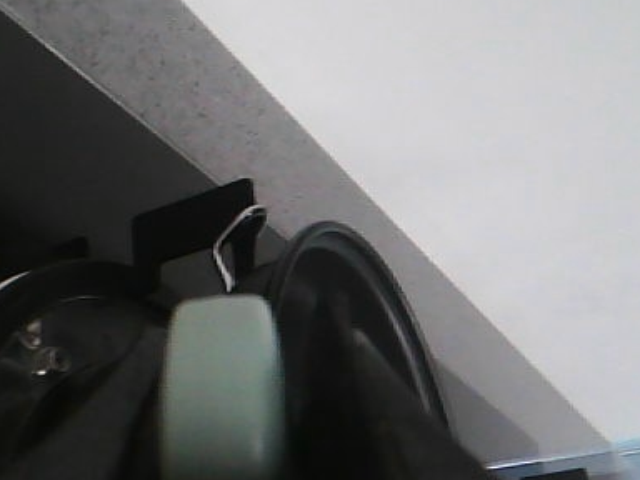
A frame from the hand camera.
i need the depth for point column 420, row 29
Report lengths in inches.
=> 17.9 in
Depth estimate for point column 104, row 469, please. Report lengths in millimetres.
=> 76 mm
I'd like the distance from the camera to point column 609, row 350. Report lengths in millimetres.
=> 891 mm
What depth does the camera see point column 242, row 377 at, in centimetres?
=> 10.0 cm
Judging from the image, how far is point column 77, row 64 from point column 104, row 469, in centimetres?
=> 28.4 cm
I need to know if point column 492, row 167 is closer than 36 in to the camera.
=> yes
